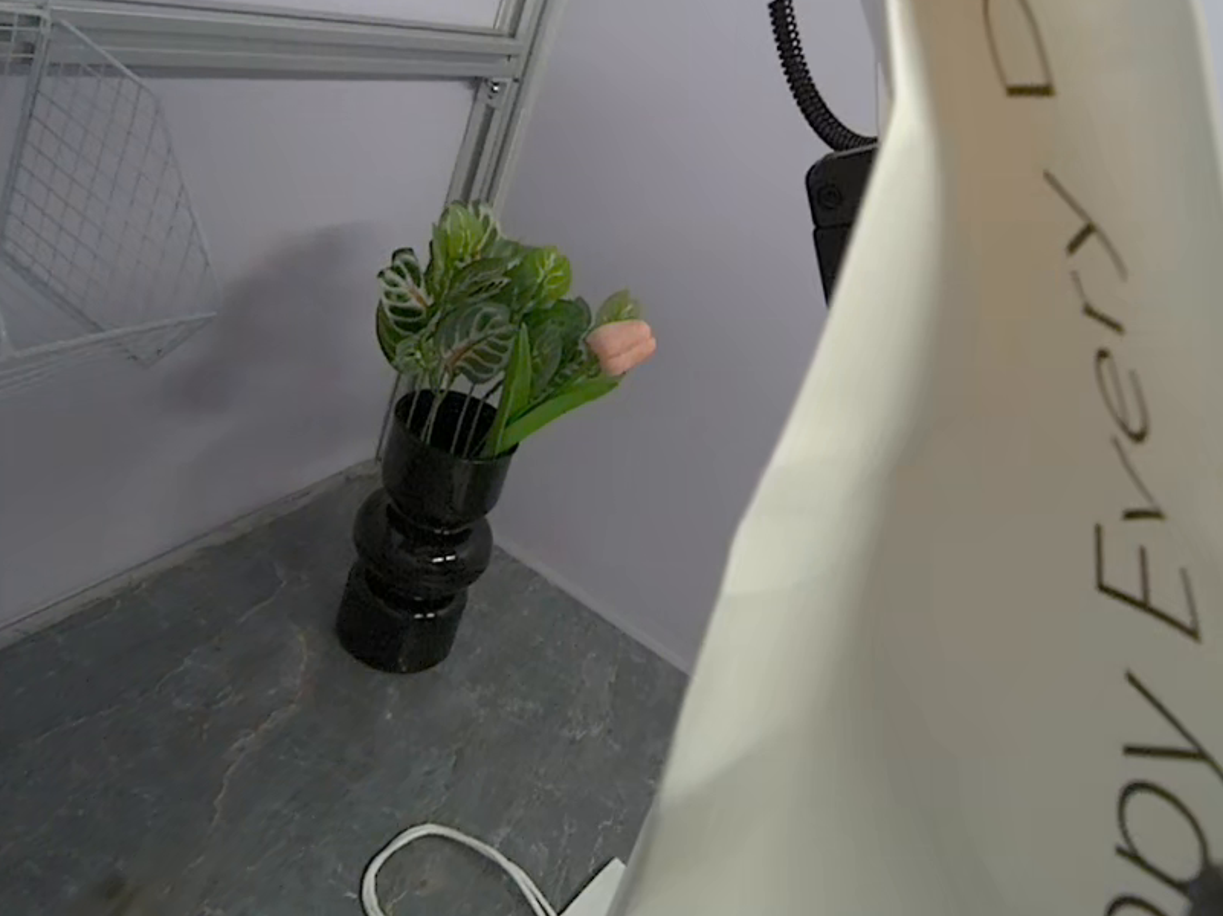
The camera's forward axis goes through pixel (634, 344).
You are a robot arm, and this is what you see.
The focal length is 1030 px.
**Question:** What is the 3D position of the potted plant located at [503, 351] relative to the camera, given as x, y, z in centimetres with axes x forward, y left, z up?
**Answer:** (72.0, 10.4, -0.6)

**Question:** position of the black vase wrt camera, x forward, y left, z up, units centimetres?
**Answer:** (73.0, 16.4, -12.1)

